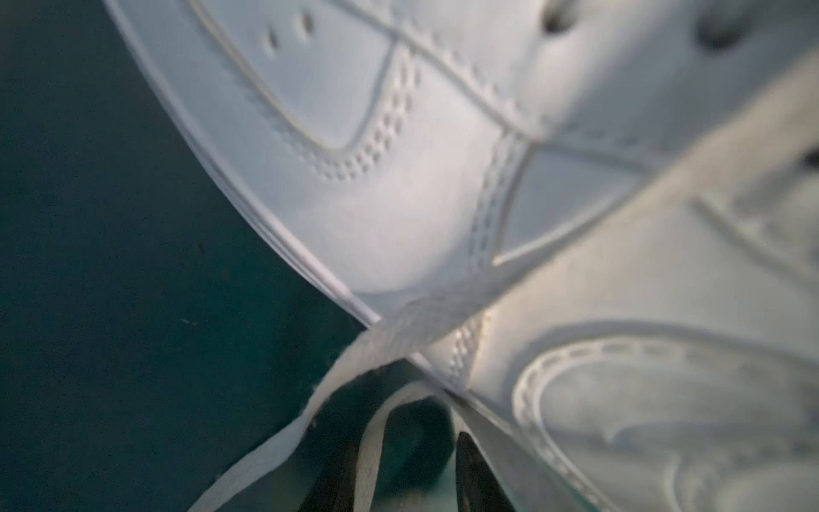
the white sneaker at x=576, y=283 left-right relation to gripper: Right
